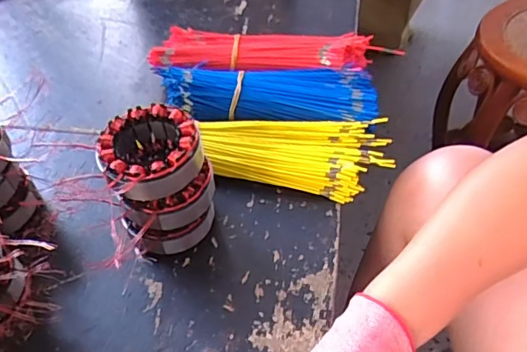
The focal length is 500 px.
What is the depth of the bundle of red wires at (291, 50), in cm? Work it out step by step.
Edges: (153, 47), (403, 53)
True size ≈ 31.1 cm
Apparent size = √((403 - 153)² + (53 - 47)²) = 250 px
Depth = focal length · true size / apparent size = 500 · 31.1 / 250 = 62.2 cm
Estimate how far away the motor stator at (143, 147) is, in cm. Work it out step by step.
Edges: (95, 153), (203, 153)
True size ≈ 9.4 cm
Apparent size = 203 - 95 = 108 px
Depth = focal length · true size / apparent size = 500 · 9.4 / 108 = 43.5 cm
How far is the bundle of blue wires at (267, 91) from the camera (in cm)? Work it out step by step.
Edges: (164, 93), (377, 96)
True size ≈ 24.8 cm
Apparent size = √((377 - 164)² + (96 - 93)²) = 213 px
Depth = focal length · true size / apparent size = 500 · 24.8 / 213 = 58.2 cm
